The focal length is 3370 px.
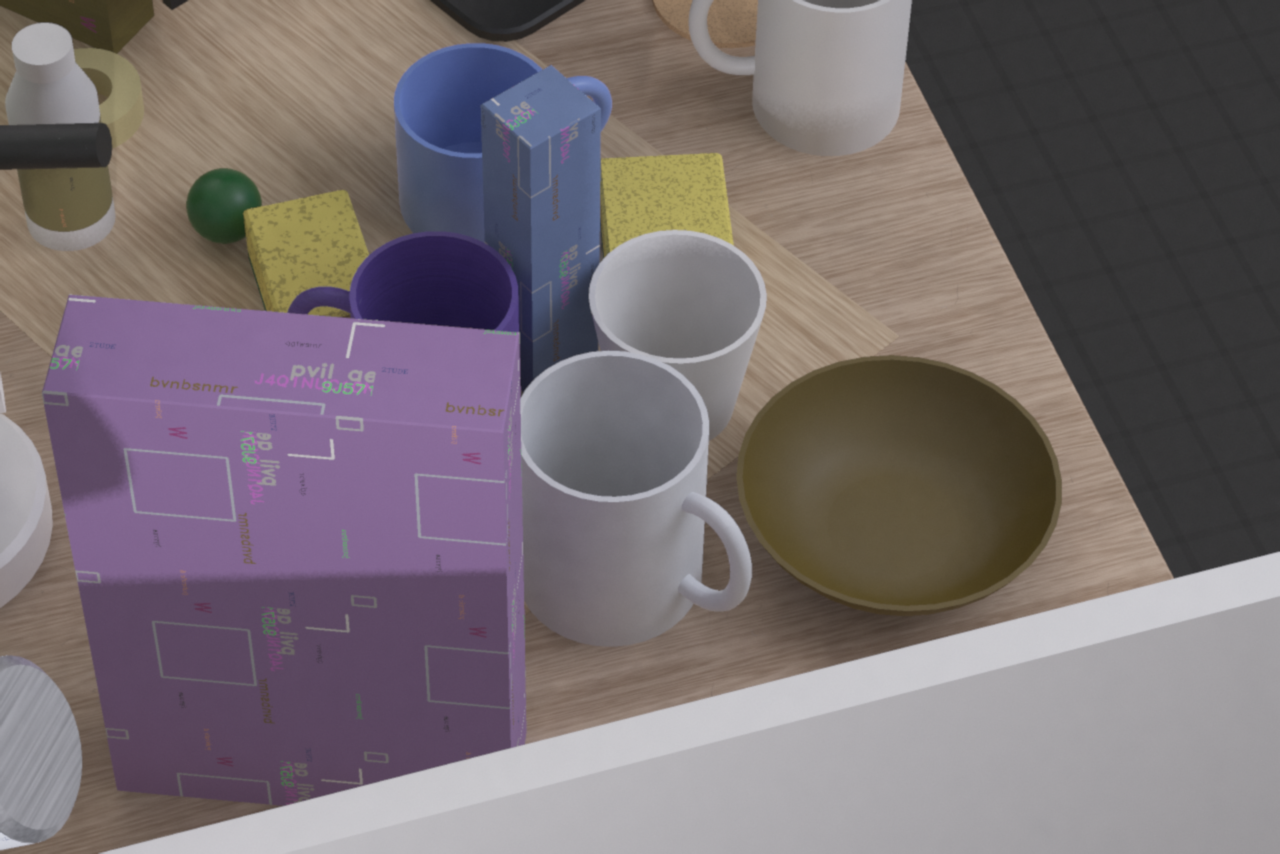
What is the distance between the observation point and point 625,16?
6.219 feet

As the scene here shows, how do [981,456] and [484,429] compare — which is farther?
[981,456]

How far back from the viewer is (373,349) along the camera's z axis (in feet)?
4.449

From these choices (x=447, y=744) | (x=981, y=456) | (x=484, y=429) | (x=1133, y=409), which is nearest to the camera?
(x=484, y=429)

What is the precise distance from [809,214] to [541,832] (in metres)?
0.592

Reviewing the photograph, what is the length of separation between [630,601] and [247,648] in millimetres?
211

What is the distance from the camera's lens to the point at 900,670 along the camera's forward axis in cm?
130.3

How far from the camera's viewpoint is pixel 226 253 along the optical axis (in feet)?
5.829

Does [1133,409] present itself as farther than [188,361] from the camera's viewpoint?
Yes

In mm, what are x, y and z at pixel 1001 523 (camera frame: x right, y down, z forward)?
(178, 47, 1658)

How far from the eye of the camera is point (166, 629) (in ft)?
4.784

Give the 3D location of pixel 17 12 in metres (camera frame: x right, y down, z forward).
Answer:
(-0.349, -0.232, 1.886)

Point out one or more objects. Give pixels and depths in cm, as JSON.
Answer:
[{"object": "bowl", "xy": [899, 484], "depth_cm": 168.1}]

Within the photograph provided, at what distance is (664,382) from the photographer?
159.0 centimetres

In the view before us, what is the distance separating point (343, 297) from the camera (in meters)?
1.643

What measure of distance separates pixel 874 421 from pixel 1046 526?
0.379 feet

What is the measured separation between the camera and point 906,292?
1.767 metres

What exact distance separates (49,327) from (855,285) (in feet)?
1.379
